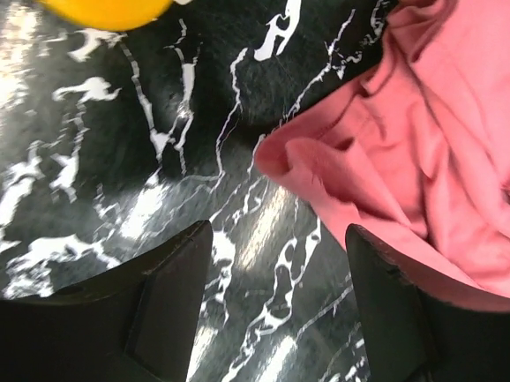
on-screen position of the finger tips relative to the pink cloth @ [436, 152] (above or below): below
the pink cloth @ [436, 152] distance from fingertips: 12.0 centimetres
